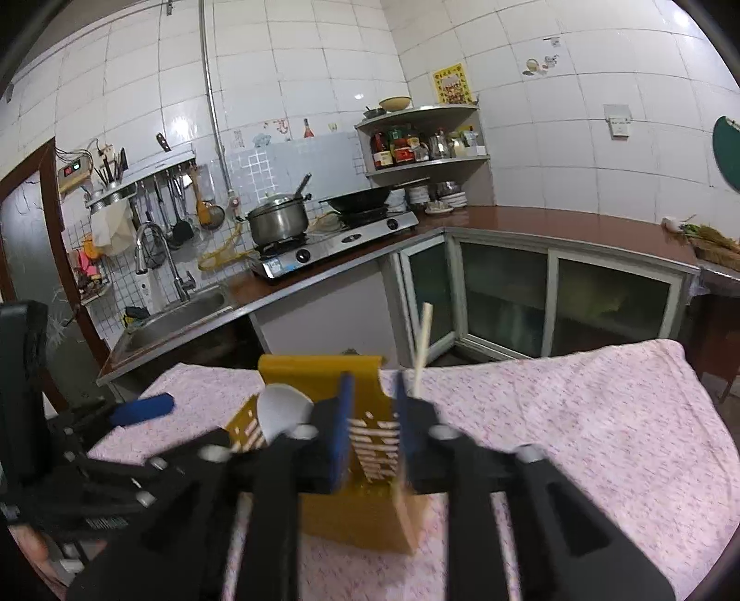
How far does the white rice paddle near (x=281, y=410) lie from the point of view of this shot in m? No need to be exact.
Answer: About 0.22m
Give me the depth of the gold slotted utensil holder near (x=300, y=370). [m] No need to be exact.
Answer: About 0.21m
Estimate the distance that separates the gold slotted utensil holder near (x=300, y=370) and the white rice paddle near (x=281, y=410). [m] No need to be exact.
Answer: About 0.05m
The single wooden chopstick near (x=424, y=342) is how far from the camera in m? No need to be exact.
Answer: About 0.18m
